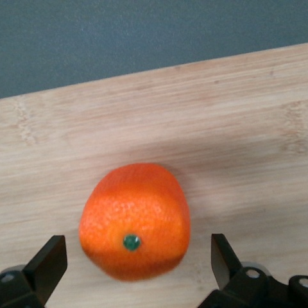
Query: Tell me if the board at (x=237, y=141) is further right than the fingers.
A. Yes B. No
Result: A. Yes
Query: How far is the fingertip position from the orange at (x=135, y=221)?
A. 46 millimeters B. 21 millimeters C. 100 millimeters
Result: A. 46 millimeters
